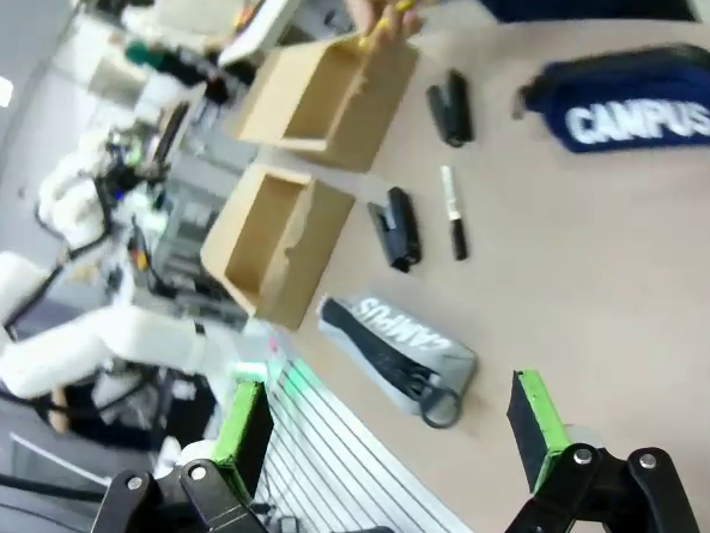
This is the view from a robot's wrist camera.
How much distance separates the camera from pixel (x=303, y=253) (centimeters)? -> 67.2
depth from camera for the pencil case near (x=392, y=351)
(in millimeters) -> 421
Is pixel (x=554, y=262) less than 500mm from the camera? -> yes
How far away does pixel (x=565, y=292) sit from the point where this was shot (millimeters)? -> 387
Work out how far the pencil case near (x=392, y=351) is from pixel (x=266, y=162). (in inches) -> 29.6
